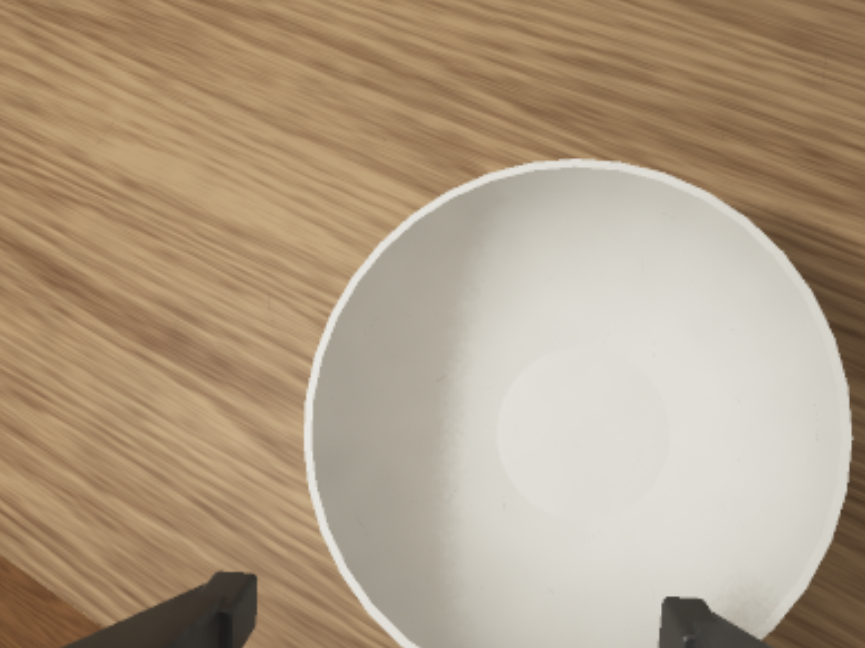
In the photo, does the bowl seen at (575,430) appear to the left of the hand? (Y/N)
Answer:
N
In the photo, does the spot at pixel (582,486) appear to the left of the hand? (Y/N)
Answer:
N
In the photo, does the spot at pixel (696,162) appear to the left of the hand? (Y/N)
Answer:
N
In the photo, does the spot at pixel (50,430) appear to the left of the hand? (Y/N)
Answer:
Y
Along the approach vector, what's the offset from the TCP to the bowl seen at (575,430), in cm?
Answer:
roughly 18.1 centimetres
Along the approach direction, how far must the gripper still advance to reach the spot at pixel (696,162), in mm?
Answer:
roughly 207 millimetres
